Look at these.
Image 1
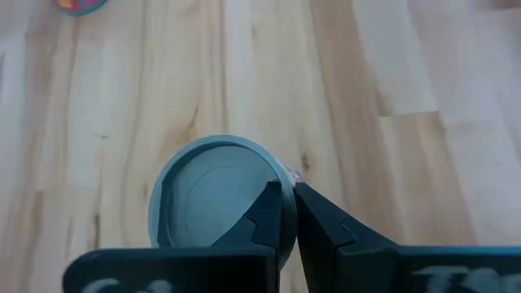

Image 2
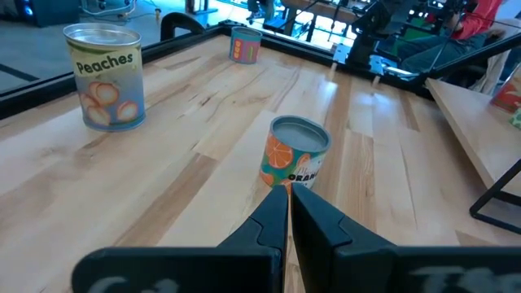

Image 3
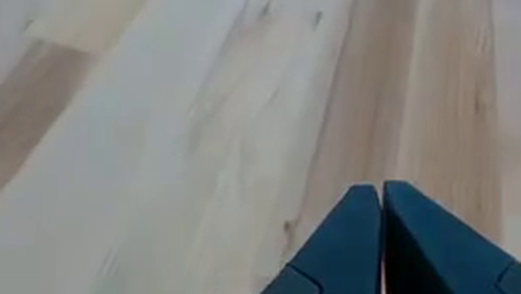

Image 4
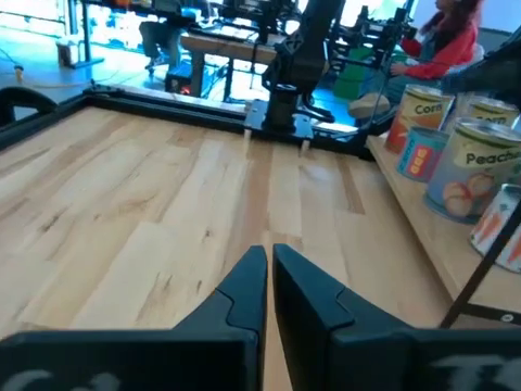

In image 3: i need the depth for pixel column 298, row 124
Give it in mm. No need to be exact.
273 mm.
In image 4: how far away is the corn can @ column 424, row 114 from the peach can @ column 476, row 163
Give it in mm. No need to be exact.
178 mm.
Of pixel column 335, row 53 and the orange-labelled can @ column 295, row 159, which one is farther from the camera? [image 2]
Pixel column 335, row 53.
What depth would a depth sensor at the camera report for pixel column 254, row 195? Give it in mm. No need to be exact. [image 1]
109 mm.
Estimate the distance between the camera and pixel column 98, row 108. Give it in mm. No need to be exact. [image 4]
652 mm.
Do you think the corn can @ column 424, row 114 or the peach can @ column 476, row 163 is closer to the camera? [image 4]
The peach can.
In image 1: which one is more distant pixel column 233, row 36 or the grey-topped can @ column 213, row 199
Pixel column 233, row 36.
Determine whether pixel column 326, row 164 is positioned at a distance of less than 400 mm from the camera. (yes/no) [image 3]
Yes.
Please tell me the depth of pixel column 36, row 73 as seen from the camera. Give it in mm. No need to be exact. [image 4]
3355 mm.
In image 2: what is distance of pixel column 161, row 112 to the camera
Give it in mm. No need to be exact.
352 mm.
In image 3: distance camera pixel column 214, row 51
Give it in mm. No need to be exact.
300 mm.
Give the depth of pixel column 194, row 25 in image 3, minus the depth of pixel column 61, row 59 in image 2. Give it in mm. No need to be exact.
-1881 mm.
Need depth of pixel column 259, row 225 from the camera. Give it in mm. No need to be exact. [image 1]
69 mm.
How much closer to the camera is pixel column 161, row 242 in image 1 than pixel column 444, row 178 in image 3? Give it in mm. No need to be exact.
152 mm.
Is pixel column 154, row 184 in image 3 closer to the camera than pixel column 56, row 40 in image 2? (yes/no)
Yes.
